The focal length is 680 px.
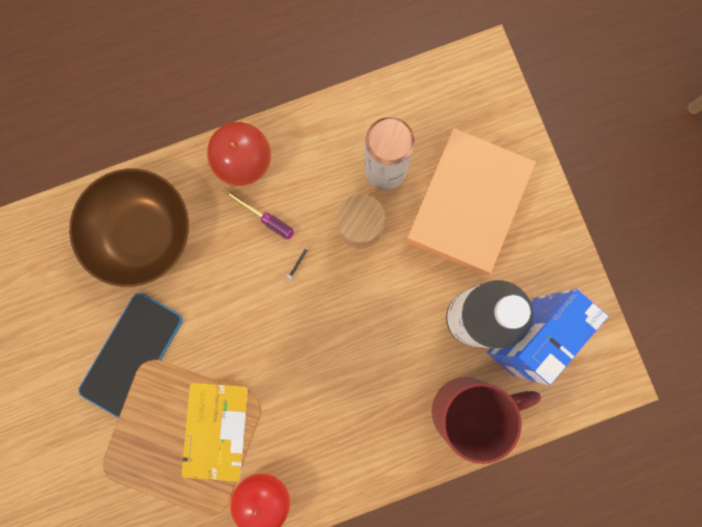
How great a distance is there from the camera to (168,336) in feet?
2.720

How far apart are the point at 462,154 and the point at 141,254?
41.5 centimetres

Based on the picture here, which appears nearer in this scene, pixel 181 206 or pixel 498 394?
pixel 498 394

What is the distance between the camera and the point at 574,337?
2.182 feet

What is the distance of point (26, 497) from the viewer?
0.819 m

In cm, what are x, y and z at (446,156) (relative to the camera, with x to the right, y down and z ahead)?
(11.7, -13.1, 82.4)

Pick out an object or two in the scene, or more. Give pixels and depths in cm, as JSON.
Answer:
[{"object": "box", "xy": [470, 202], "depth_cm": 81.8}, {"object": "cylinder", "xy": [360, 221], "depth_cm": 78.9}, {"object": "bottle", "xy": [490, 315], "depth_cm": 64.8}]

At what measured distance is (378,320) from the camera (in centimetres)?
83.6

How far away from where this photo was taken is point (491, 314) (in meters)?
0.647

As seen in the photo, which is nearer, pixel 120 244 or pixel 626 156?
pixel 120 244

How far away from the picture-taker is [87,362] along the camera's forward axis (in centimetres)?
83.5

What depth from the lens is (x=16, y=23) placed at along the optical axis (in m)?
1.627

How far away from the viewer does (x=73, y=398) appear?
831mm

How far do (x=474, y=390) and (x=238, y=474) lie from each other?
32.5 cm

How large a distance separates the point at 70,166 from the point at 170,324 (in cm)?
92.4

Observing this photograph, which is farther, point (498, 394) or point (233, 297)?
point (233, 297)

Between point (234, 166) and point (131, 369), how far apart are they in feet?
0.910

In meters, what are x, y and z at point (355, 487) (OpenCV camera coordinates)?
(0.006, 0.270, 0.815)
